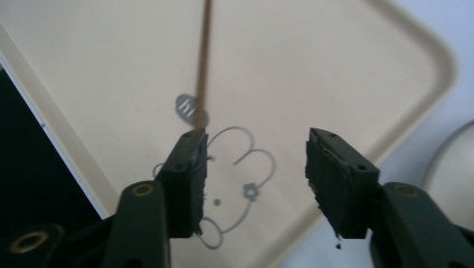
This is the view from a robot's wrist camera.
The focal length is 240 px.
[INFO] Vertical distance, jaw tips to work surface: 2.5 in
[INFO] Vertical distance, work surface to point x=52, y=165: 0.0 in
